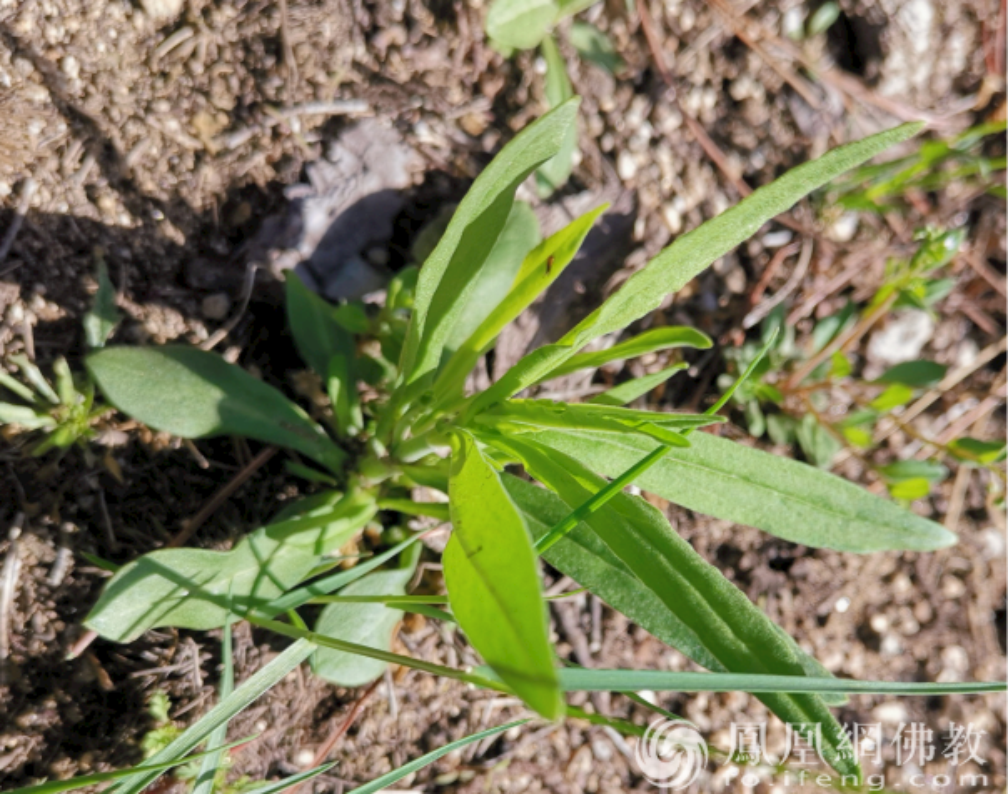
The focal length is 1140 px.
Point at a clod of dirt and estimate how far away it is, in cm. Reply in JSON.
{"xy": [341, 214], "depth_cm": 16.2}
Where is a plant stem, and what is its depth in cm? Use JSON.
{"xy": [841, 341], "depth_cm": 19.0}
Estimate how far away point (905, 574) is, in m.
0.19
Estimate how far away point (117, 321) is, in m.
0.15
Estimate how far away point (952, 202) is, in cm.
20.3
